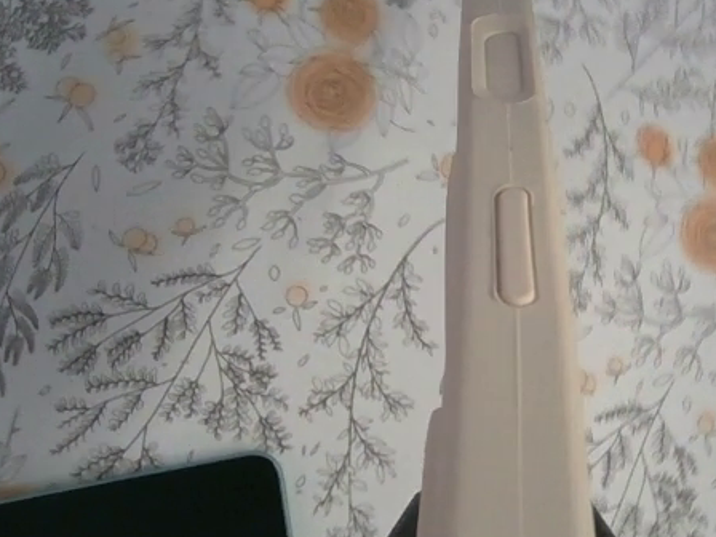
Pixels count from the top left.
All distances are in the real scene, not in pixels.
The point at (200, 433) and the point at (640, 339) are 202mm apart.
The camera is separated from the point at (336, 32) by 332mm.
The straight-line distance between the point at (408, 99) and the point at (435, 136) is 22mm.
Comparing how far the point at (435, 136) and the point at (39, 504) are from the camera, the farther is the point at (435, 136).
In camera coordinates, the point at (408, 99) has a depth of 329mm.
